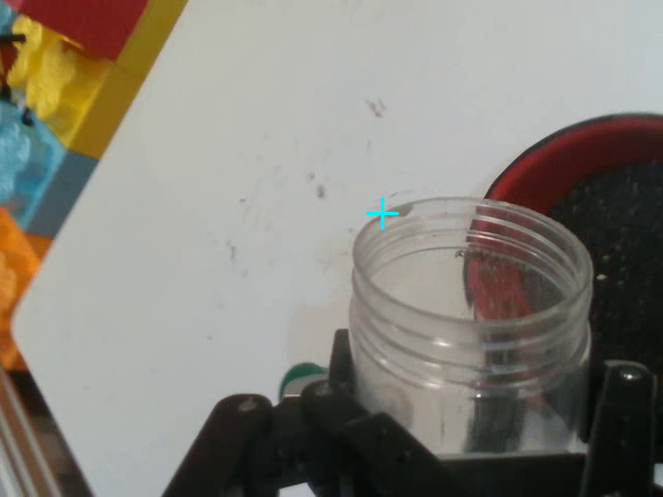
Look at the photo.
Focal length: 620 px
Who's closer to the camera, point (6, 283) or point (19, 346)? Point (19, 346)
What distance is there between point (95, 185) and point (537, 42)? 0.480 m
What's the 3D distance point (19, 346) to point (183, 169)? 0.290 m
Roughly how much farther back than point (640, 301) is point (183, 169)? 0.275 m
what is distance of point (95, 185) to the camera 0.688 m
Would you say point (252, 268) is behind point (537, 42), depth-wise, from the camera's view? Yes
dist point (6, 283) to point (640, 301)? 0.797 m
